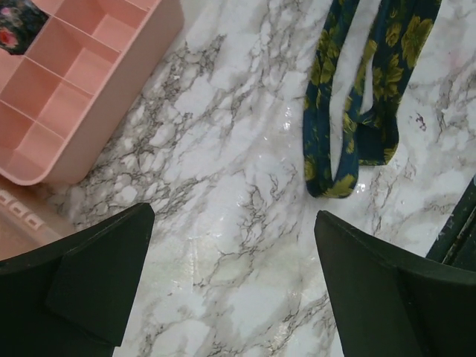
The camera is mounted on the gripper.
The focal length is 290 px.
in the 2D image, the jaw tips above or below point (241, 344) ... above
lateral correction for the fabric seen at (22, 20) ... left
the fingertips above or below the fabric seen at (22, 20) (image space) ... below
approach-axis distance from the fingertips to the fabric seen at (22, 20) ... 0.28 meters
